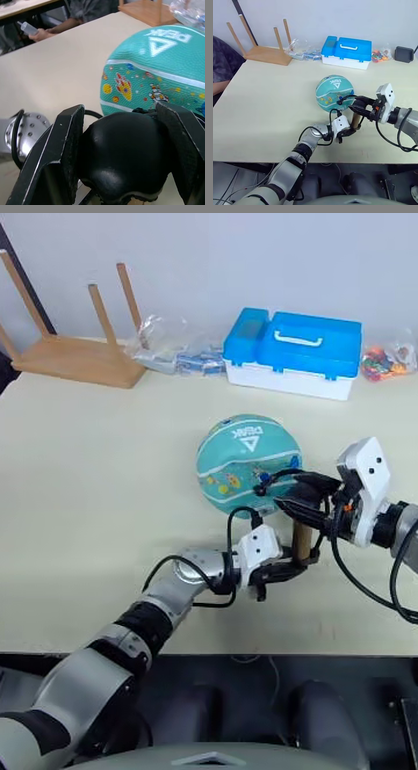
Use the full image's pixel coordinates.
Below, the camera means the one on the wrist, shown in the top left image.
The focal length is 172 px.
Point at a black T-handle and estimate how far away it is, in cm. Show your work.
Location: (122, 157)
Edge pixels: (77, 158), (174, 158)
Size in the image = 174 - 77 = 97 px
Actual size: about 4.2 cm
Depth = focal length * actual size / size in the image = 172 * 4.2 / 97 = 7.4 cm
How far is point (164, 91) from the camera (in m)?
0.17
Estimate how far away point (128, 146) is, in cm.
7.1
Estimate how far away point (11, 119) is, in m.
0.24
